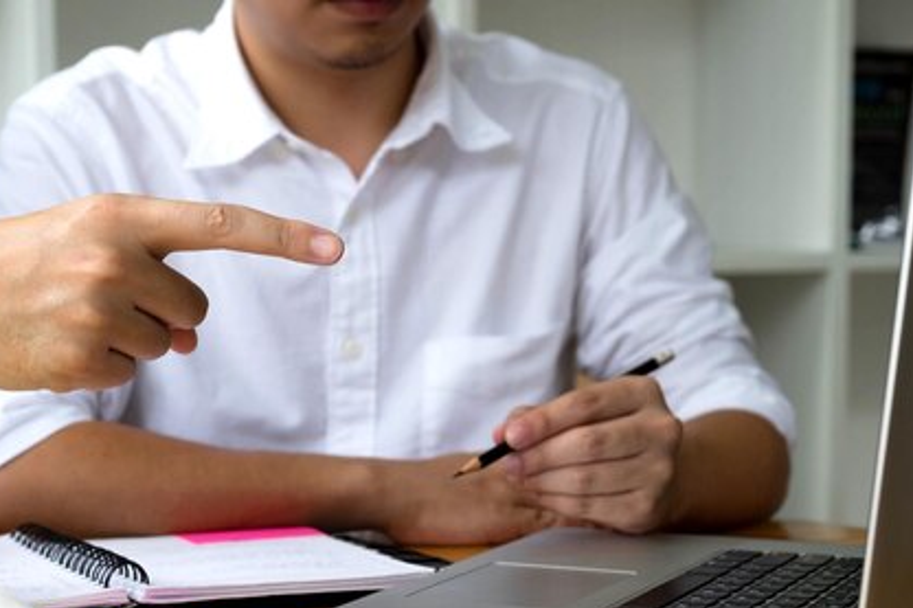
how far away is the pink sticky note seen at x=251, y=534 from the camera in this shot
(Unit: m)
1.30 m
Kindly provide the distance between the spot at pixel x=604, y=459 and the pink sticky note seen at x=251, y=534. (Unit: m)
0.18 m
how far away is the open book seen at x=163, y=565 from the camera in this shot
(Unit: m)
1.18 m
